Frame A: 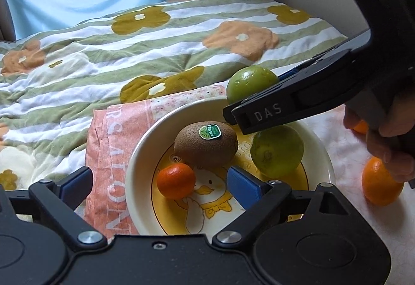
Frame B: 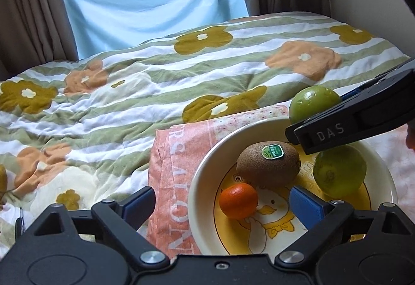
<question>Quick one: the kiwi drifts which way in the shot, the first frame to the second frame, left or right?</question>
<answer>right</answer>
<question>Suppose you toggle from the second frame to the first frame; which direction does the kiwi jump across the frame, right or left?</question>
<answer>left</answer>
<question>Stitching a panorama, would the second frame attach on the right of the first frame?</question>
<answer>no</answer>
